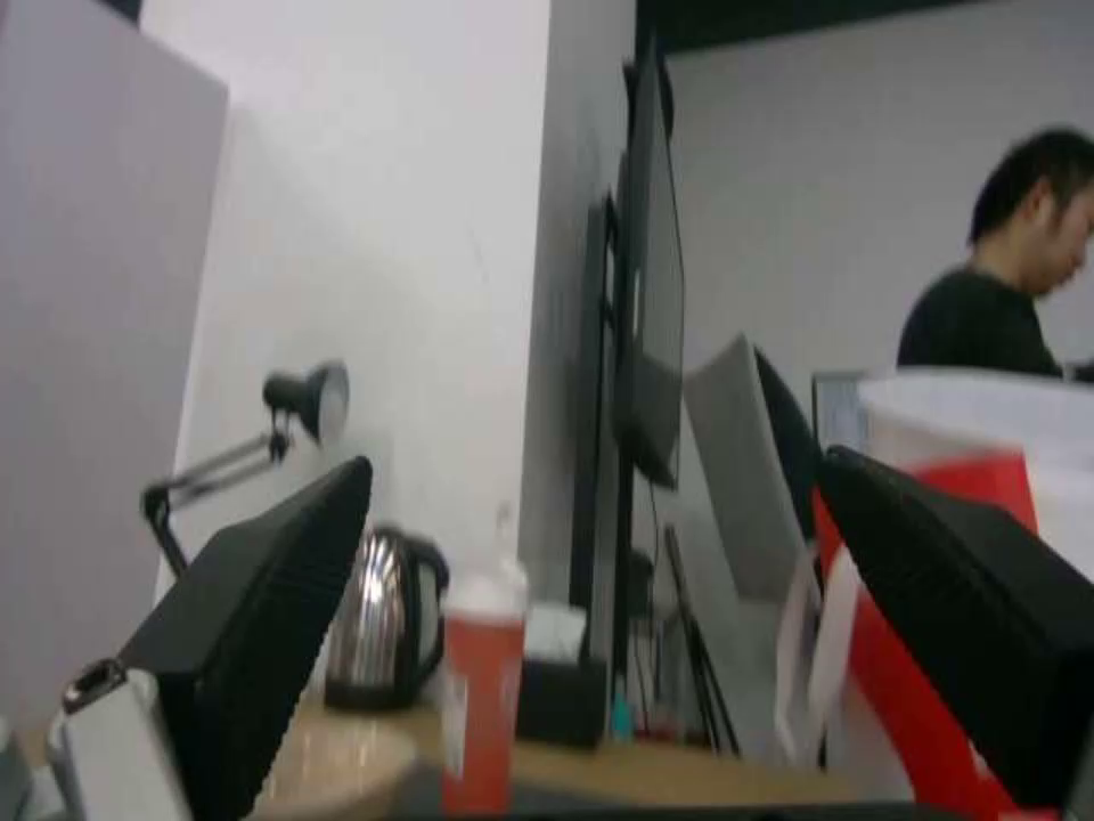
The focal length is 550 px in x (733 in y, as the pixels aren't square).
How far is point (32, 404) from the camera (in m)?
1.088
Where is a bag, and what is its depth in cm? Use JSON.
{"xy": [887, 684], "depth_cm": 35.8}
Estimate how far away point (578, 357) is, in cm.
136.1
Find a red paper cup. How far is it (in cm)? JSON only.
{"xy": [478, 694], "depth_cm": 49.1}
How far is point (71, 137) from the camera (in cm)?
114.8
